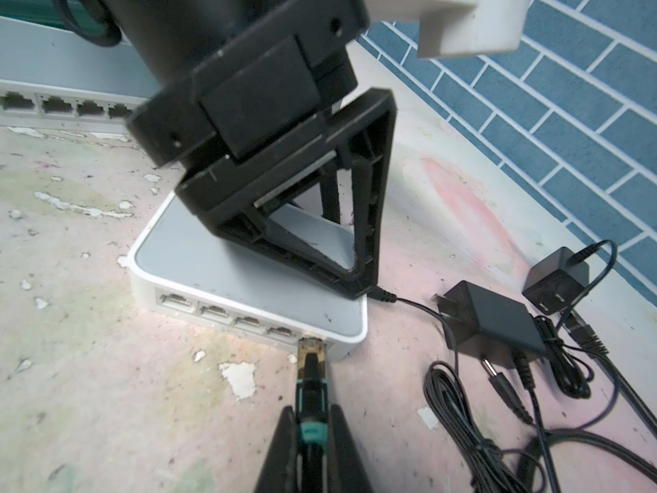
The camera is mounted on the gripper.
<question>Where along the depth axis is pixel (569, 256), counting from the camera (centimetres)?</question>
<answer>Around 25.7 cm</answer>
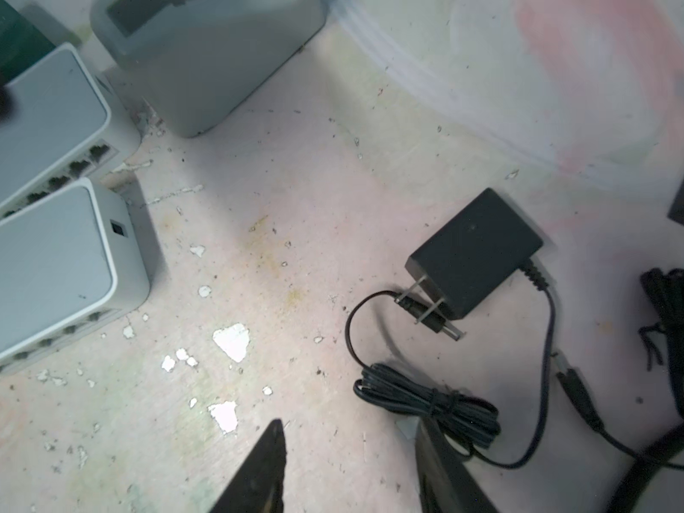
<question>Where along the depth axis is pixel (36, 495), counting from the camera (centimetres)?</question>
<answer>Around 15.1 cm</answer>
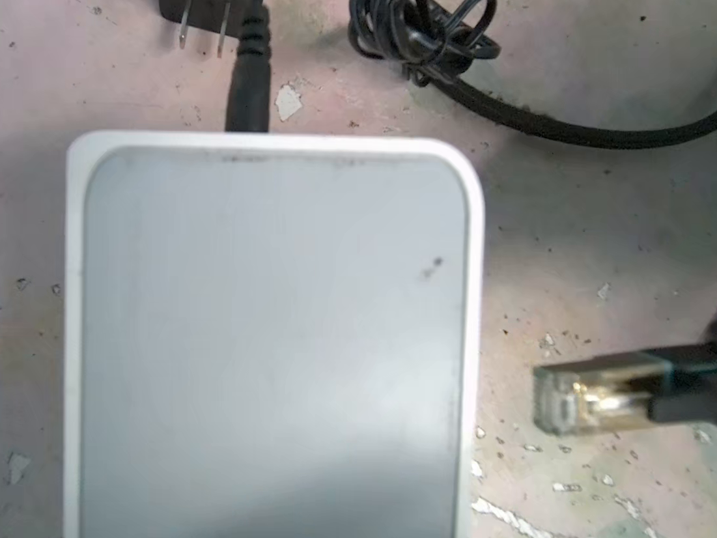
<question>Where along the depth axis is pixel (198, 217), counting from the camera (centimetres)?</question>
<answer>Around 6.8 cm</answer>
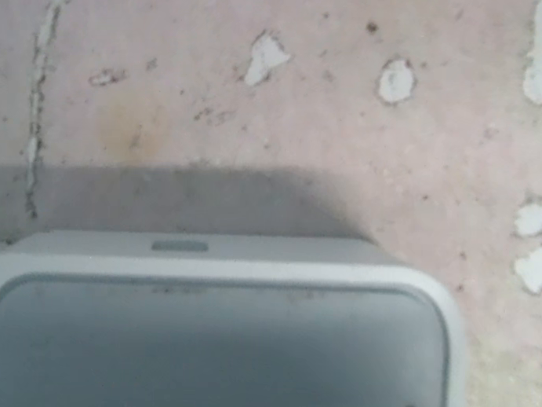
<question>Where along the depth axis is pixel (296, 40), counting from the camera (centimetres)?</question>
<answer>Around 9.2 cm</answer>
